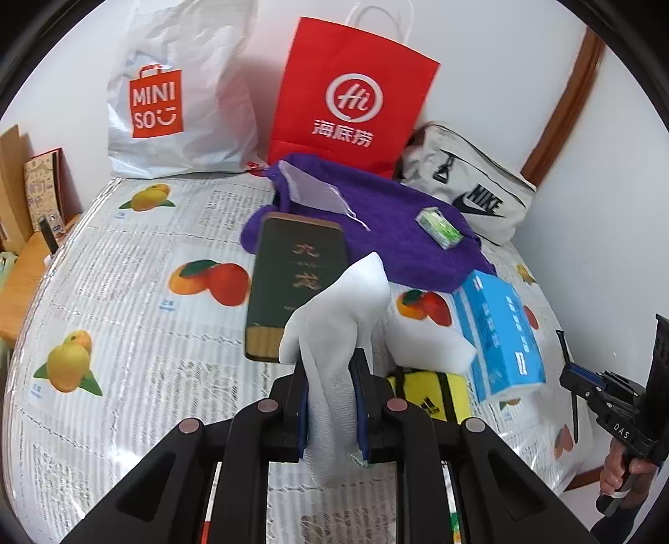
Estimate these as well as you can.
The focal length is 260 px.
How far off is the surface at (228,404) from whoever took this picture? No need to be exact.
around 17cm

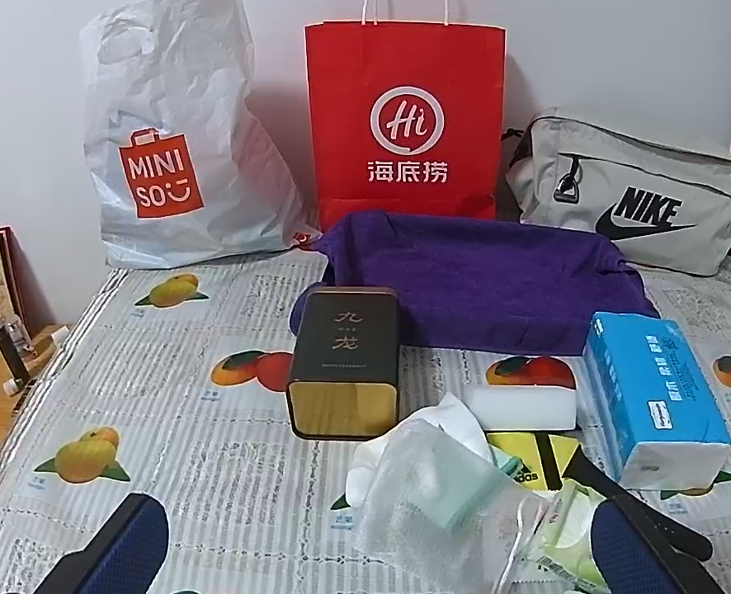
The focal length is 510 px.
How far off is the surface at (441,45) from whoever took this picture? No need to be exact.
around 52cm

